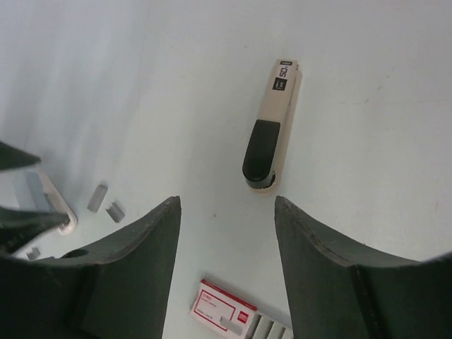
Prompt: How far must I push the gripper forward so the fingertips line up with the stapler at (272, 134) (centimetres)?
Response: Looks like 11.5 cm.

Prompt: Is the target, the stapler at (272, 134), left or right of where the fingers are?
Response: Hmm, right.

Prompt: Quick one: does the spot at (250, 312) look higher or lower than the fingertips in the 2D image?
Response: In the 2D image, the spot at (250, 312) appears lower than the fingertips.

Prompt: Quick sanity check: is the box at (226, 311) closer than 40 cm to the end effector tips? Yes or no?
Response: yes

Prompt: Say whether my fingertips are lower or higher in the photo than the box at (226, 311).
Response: The fingertips are higher in the photo.

